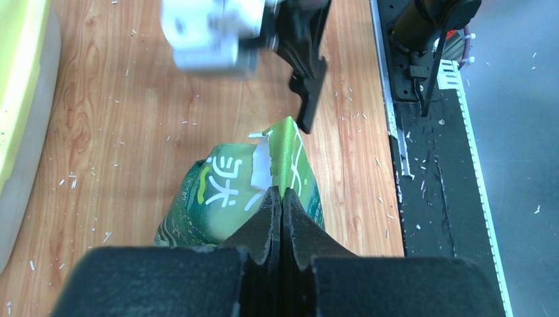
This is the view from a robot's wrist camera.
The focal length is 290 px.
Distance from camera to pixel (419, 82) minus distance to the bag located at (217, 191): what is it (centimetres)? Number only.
21.6

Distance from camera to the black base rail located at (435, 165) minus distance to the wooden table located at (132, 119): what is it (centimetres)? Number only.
5.8

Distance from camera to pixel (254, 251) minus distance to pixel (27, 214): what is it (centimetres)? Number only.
-19.8

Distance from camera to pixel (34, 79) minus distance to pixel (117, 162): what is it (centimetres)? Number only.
-6.9

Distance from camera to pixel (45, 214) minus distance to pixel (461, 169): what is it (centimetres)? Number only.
-10.3

